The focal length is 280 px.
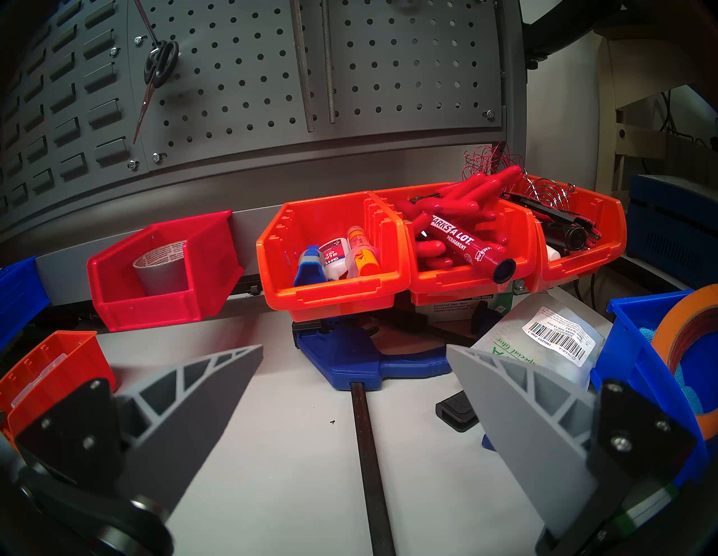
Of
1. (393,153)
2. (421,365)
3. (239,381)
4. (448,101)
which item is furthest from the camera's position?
(393,153)

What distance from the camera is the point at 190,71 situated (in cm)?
26.8

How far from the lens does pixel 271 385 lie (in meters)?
0.272

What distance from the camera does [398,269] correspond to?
0.191 meters

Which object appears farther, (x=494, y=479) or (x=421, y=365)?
(x=421, y=365)

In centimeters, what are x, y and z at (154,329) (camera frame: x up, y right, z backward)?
(-8.4, -31.1, -39.3)

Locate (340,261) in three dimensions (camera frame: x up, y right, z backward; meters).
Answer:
(0.014, -0.014, -0.264)

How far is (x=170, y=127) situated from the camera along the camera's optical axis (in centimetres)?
29.1

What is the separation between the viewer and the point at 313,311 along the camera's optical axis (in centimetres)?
20.2

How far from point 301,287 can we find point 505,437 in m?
0.151

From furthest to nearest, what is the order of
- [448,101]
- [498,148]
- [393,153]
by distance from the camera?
[393,153]
[498,148]
[448,101]

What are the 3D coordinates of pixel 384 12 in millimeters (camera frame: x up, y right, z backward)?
(301, 35, -263)

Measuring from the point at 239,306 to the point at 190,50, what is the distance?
1.167 ft

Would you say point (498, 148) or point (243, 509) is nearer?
point (243, 509)

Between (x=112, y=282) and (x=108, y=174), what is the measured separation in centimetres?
18.5

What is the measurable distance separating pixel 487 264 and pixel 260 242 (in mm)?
155

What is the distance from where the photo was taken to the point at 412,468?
18.2 cm

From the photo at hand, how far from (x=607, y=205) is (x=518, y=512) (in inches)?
10.28

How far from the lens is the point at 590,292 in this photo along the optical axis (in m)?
0.527

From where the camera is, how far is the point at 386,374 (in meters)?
0.256

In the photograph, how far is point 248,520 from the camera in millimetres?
155

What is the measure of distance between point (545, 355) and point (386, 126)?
296mm

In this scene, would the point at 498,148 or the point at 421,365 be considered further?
the point at 498,148
